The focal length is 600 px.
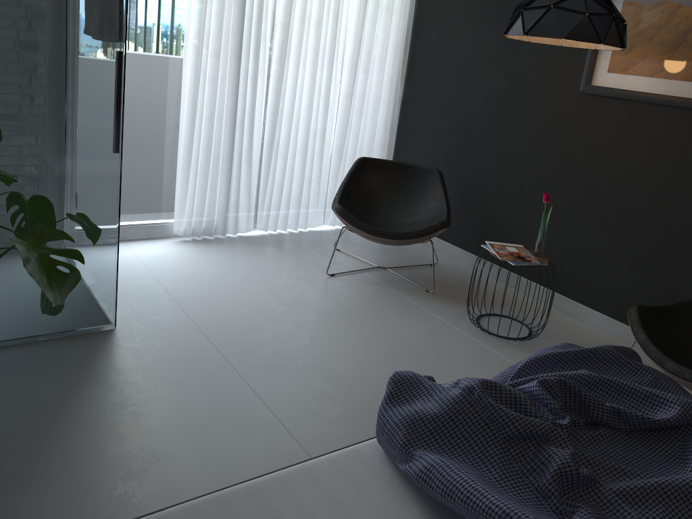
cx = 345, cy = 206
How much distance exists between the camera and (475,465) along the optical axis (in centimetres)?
132

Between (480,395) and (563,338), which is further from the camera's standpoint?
(563,338)

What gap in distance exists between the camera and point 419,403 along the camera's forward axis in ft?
4.79

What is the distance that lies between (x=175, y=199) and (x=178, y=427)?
6.86ft

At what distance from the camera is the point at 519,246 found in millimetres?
3403

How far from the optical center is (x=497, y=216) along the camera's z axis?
13.5 feet

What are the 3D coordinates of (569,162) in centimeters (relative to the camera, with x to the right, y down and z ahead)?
(136, -27, 365)

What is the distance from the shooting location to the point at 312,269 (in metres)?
3.88

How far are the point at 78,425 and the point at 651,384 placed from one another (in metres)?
1.87

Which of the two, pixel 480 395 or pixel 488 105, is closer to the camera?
pixel 480 395

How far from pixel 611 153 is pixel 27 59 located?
2982mm

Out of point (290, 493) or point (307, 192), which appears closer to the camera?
point (290, 493)

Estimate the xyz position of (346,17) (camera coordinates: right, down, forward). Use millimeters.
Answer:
(2, -1379, 4357)

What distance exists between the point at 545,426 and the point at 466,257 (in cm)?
303

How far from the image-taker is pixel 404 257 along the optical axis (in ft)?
14.3

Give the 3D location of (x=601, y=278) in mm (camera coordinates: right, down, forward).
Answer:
(1498, 422, 3506)

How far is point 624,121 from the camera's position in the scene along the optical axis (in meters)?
3.35

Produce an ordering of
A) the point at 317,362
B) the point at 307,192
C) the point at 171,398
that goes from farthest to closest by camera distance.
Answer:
the point at 307,192
the point at 317,362
the point at 171,398

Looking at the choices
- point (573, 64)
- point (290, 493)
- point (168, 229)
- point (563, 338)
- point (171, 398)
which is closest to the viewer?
point (290, 493)

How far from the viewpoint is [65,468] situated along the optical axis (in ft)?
6.24

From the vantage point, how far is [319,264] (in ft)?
13.1

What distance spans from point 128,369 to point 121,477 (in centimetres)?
65

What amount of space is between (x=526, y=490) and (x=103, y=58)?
2189 mm
